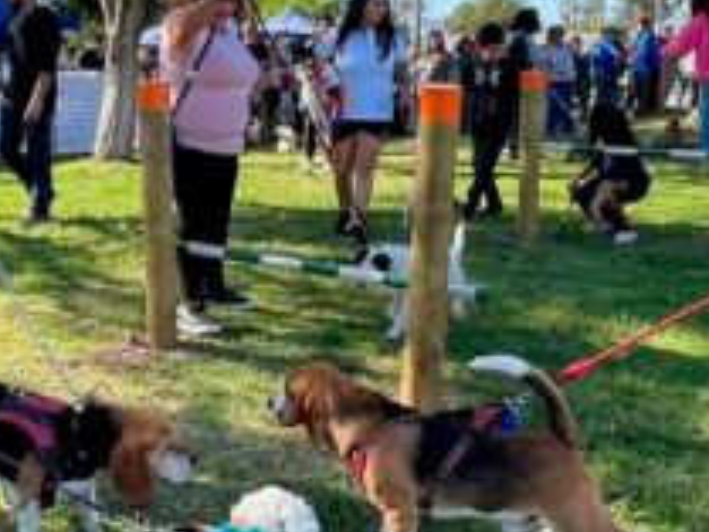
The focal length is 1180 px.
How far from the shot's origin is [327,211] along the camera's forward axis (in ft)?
34.8

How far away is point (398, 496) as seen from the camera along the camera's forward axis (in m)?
3.30

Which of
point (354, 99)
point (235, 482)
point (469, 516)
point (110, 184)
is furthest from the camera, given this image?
point (110, 184)

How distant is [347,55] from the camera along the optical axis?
7130mm

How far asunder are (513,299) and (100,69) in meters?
13.0

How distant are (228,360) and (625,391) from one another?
5.71 ft

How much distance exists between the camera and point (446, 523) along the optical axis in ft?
12.7

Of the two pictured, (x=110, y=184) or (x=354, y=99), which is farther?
(x=110, y=184)

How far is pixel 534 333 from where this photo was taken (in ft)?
21.0

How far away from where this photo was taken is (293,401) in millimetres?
3576

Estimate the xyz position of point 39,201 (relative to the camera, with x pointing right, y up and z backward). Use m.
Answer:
(-2.66, 0.54, -9.63)

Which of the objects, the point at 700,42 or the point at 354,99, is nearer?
the point at 354,99

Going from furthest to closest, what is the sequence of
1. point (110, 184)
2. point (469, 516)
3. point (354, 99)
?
point (110, 184) > point (354, 99) > point (469, 516)

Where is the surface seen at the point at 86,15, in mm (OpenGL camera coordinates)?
(-7964, 7445, -33845)

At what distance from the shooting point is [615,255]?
8772 millimetres

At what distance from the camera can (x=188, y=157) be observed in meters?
5.98

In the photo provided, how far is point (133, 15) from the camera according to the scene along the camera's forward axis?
1525 centimetres

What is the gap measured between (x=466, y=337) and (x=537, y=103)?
316 centimetres

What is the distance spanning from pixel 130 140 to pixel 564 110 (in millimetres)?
7257

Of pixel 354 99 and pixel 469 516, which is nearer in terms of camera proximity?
pixel 469 516

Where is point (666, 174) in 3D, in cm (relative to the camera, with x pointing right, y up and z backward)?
(342, 107, -1419)

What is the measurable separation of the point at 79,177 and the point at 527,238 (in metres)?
5.94

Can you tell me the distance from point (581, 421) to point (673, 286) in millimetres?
3039
